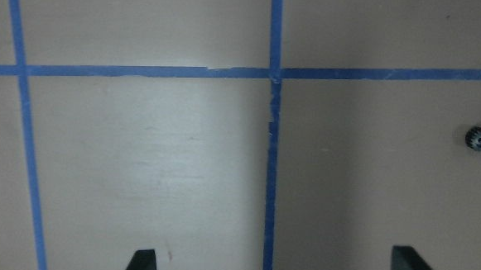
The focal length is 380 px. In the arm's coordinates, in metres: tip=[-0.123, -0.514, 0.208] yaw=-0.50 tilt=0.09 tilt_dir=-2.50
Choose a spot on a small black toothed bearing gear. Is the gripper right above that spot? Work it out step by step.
Small black toothed bearing gear: at (479, 138)
Where the gripper would land: (264, 135)
Offset right in the image ≈ 0.201 m
Offset up in the image ≈ -0.004 m
Image right, in the arm's axes = (cos(yaw), sin(yaw)) = (cos(-0.50), sin(-0.50)) = (0.878, -0.479)
Image up, in the arm's axes = (-sin(yaw), cos(yaw)) = (0.479, 0.878)
Move = offset right × image right + offset up × image up = 0.201 × (0.878, -0.479) + (-0.004) × (0.479, 0.878) = (0.175, -0.100) m
Goal = tip + move = (-0.123, -0.514) + (0.175, -0.100) = (0.052, -0.614) m
Distance to move = √(0.175² + (-0.100)²) = 0.202 m
Lined up (within 0.02 m)? 0.202 ≥ 0.02, so no
